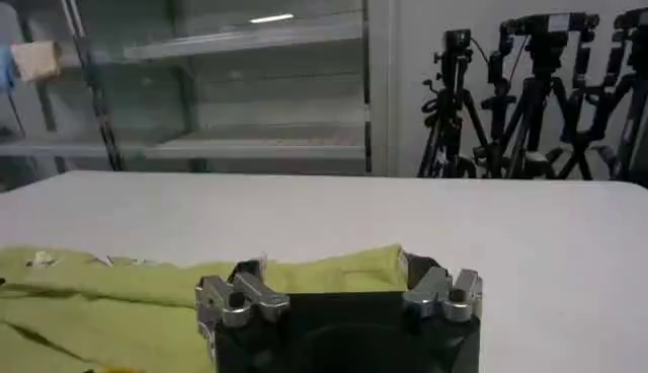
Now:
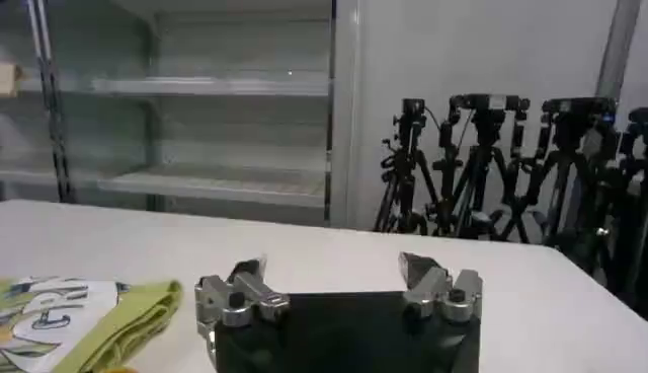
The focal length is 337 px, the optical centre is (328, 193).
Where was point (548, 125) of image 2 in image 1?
[621, 44]
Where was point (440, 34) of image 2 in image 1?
out of view
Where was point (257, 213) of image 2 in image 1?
[297, 169]
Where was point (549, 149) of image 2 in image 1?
[622, 73]
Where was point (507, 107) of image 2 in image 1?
[571, 28]
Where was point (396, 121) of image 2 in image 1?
[437, 58]
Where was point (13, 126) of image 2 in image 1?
[63, 104]
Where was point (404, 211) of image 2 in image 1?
[450, 157]
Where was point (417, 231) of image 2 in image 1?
[465, 177]
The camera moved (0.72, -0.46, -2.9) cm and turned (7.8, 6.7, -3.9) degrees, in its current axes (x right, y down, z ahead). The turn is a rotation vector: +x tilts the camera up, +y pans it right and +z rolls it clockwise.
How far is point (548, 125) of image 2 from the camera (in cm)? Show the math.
Match in image 1: (621, 44)
Lens distortion: small
Corrected for the turn = (621, 44) rotated by (-7.8, -6.7, 3.9) degrees = (554, 122)
Parallax in x = 554 - 548 = 6 px, too small to triangulate
Depth ≈ 125.1 cm
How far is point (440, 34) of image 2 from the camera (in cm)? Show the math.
Match in image 1: out of view, so can't triangulate
Depth ≈ 147.1 cm
